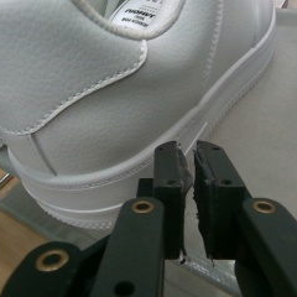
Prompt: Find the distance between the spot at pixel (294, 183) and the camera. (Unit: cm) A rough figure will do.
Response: Approx. 14 cm.

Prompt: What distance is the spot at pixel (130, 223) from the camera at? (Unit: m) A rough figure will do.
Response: Approx. 0.06 m.

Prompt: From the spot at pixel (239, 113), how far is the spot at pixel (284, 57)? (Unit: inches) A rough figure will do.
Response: Approx. 3 in.

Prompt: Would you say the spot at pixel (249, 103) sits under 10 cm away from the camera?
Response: No.

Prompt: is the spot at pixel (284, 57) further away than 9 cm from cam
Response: Yes.

